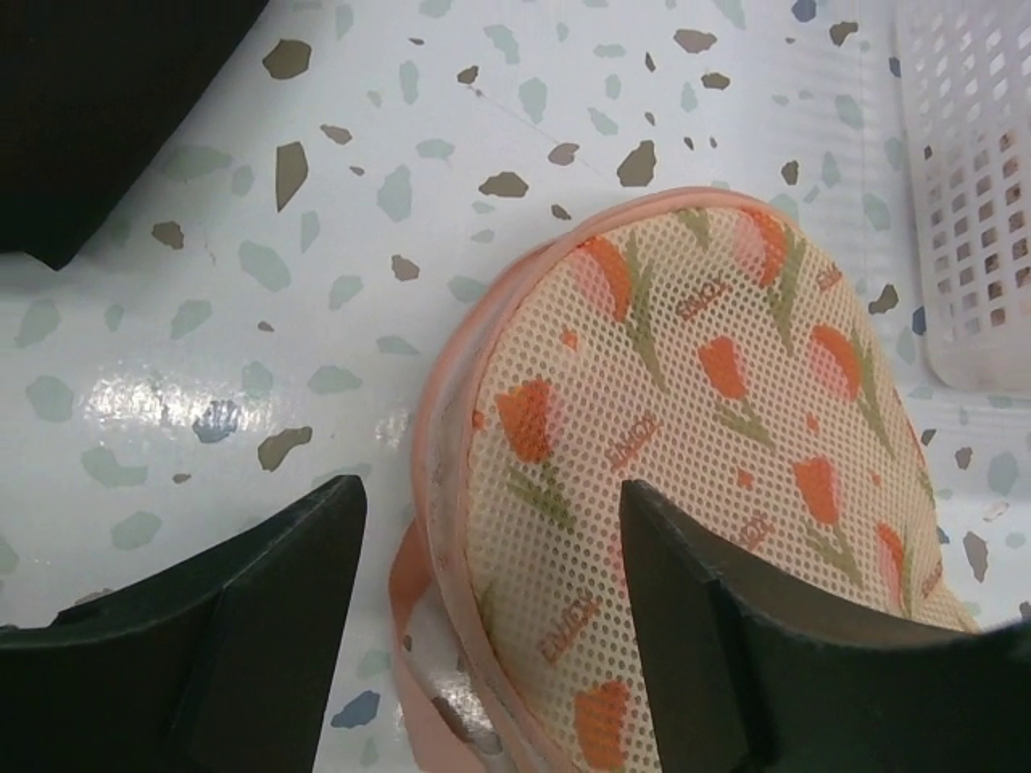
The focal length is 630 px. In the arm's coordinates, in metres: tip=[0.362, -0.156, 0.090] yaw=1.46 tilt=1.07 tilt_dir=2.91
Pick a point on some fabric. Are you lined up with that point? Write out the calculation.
Fabric: at (685, 347)
Going straight down, the gripper lands at: (479, 498)
Gap right in the picture ≈ 0.065 m
Gap up in the picture ≈ 0.048 m
Picture right, in the arm's axes = (cos(yaw), sin(yaw)) = (cos(1.46), sin(1.46)) = (0.111, 0.994)
Picture up, in the arm's axes = (-sin(yaw), cos(yaw)) = (-0.994, 0.111)
Move = gap right · picture right + gap up · picture up = 0.065 · (0.111, 0.994) + 0.048 · (-0.994, 0.111) = (-0.040, 0.070) m
New position = tip + move = (0.362, -0.156) + (-0.040, 0.070) = (0.322, -0.086) m
Distance to move = √((-0.040)² + 0.070²) = 0.081 m
Lined up (within 0.02 m)? 0.081 ≥ 0.02, so no
